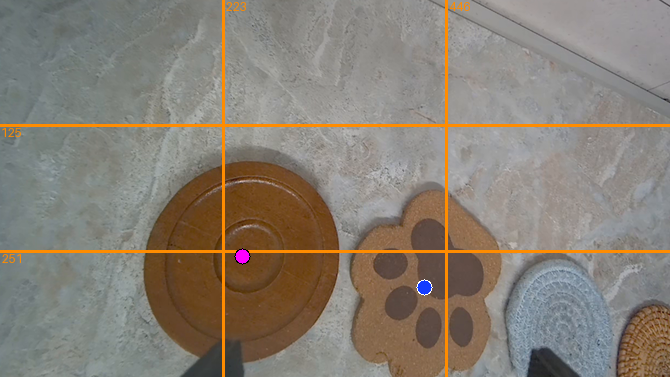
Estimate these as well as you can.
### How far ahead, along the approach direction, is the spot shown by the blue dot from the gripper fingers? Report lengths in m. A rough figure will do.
0.13 m forward.

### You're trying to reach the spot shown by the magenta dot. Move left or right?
Confirmed: left.

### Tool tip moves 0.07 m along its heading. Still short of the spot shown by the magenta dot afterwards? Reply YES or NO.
YES.

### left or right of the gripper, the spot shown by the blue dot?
I'd say right.

